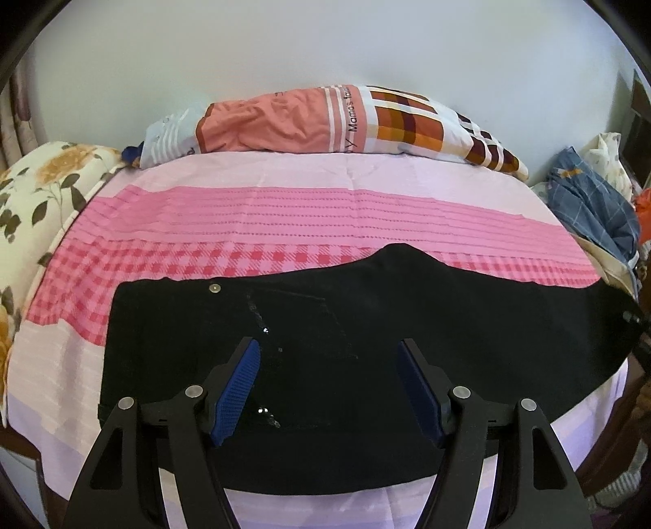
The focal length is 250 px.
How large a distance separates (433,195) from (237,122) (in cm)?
41.1

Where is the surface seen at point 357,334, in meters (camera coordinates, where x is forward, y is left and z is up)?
(0.206, -0.026, -0.050)

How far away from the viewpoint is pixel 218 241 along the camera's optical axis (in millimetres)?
292

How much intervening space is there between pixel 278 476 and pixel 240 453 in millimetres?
32

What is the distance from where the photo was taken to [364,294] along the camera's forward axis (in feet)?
0.77

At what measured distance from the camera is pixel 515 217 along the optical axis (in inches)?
15.95

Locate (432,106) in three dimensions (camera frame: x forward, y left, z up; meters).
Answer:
(0.468, -0.259, 0.411)

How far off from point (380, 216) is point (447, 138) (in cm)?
33.5

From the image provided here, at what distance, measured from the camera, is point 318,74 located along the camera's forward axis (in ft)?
1.51

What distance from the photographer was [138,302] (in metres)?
0.17

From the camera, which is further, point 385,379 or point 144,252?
point 144,252

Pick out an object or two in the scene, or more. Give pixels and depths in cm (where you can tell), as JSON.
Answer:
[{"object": "blue checked cloth", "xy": [590, 203]}, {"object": "black pants", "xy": [366, 325], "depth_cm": 21.3}, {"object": "long patterned pillow", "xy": [325, 118], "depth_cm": 42.9}]

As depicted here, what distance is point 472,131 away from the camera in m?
0.51

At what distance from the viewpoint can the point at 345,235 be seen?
315mm

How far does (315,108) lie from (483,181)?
1.383 feet

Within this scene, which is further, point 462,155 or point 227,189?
point 462,155

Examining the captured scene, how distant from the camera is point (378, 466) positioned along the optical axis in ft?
0.46

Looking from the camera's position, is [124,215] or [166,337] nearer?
[166,337]
